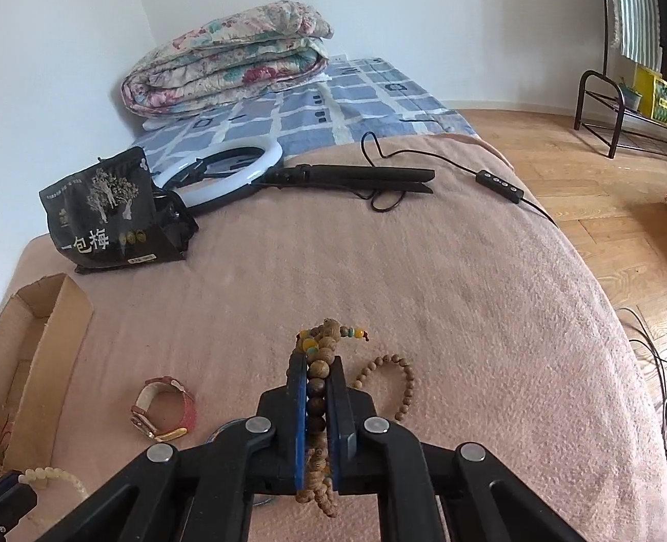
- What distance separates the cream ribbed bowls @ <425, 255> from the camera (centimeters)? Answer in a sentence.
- I can't see the cream ribbed bowls here.
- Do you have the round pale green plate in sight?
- No
